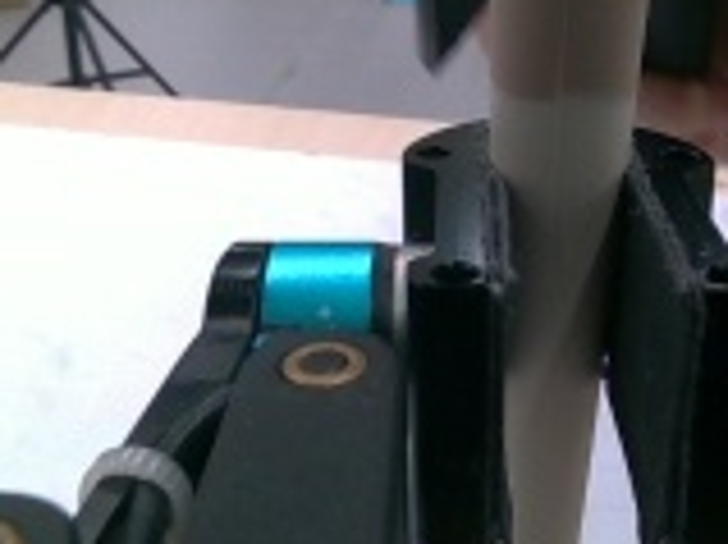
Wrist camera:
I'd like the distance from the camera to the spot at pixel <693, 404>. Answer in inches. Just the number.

3.1

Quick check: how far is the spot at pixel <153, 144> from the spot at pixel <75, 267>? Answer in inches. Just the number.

5.2

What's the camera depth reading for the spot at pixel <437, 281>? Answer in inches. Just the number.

3.1

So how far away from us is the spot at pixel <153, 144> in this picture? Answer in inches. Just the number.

23.9

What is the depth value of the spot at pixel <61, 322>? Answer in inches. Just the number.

18.1

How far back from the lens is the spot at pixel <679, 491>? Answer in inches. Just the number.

3.2

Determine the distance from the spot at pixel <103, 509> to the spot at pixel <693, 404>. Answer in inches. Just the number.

1.7

